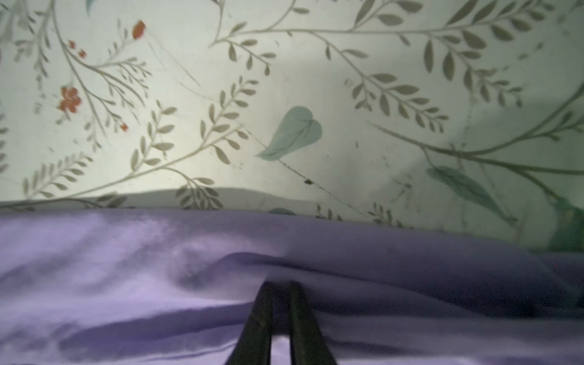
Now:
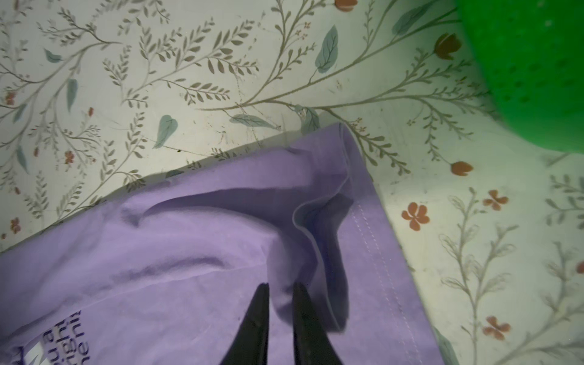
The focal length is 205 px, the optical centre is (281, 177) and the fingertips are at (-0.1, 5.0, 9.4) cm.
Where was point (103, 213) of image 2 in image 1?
[139, 238]
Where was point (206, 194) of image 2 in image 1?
[353, 280]
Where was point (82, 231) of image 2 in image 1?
[76, 245]
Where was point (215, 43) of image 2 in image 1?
[457, 15]
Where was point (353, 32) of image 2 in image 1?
out of view
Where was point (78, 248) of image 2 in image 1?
[59, 272]
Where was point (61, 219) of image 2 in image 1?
[30, 204]
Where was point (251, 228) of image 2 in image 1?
out of view
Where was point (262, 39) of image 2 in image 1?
[555, 51]
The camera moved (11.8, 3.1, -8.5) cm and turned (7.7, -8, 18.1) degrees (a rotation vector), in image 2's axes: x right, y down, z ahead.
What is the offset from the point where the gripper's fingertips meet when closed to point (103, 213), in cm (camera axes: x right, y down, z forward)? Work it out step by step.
Same point in image 1: (139, 238)
Lens distortion: small
With the camera's turn undone = (139, 238) rotated by (-7.7, 8, -18.1) degrees = (199, 300)
Parallax in x = 199 - 103 = 96 px
Pixels from centre = 199 - 281 = -82 px
Depth = (focal length * move right - pixels from centre * move ahead) / parallax = (205 * 11.8 - (-82) * (-8.5)) / 96 = (2419 - 697) / 96 = 1722 / 96 = 17.9 cm
Right of the camera: about -15.6 cm
Down from the camera: about 2.9 cm
From the fingertips = (right, down, depth) - fingertips = (-15.6, 2.9, 17.9) - (-0.1, 5.0, 9.4) = (-15.5, -2.1, 8.5) cm
Would closing now pinch that exact spot? no
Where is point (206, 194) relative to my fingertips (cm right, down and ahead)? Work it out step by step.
Same point in image 1: (353, 280)
Lens distortion: small
With the camera's turn undone = (353, 280) rotated by (-7.7, 8, -18.1) degrees = (432, 289)
Parallax in x = 432 - 206 = 226 px
Pixels from centre = 432 - 281 = 151 px
Depth = (focal length * move right - pixels from centre * move ahead) / parallax = (205 * 11.8 - 151 * (-8.5)) / 226 = (2419 - (-1283.5)) / 226 = 3702.5 / 226 = 16.4 cm
Right of the camera = (x - centre x) * depth / focal length = (206 - 281) * 16.4 / 205 = -6.0 cm
Down from the camera = (y - centre y) * depth / focal length = (194 - 177) * 16.4 / 205 = 1.4 cm
From the fingertips = (right, down, depth) - fingertips = (-6.0, 1.4, 16.4) - (-0.1, 5.0, 9.4) = (-5.9, -3.6, 7.0) cm
Would closing now pinch that exact spot? no
